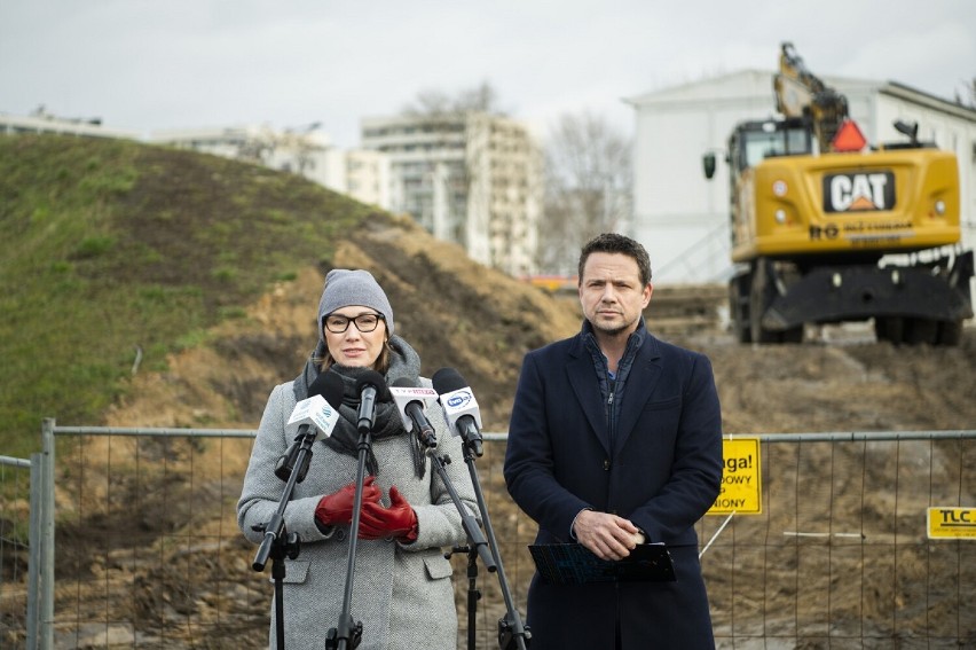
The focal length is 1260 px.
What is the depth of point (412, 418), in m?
4.04
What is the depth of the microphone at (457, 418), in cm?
394.3
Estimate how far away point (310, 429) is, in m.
3.85
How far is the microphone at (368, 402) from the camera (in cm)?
392.4
